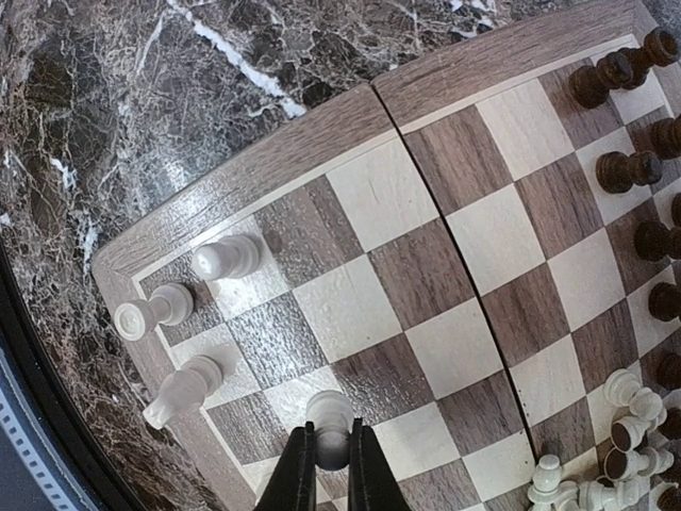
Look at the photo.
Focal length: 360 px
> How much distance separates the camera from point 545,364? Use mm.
118 millimetres
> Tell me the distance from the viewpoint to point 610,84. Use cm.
8.8 centimetres
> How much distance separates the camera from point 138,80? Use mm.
157 millimetres
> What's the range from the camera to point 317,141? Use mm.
123 millimetres
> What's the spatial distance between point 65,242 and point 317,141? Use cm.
15.9 centimetres
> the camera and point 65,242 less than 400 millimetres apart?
Yes
